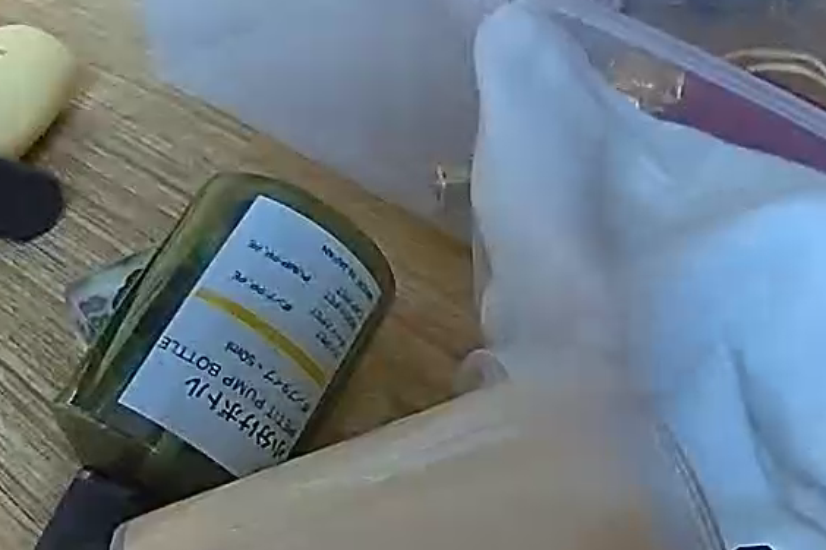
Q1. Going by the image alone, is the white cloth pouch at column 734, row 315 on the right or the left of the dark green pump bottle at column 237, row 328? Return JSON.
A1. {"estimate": "right"}

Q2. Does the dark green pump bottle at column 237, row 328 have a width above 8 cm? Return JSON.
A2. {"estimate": false}

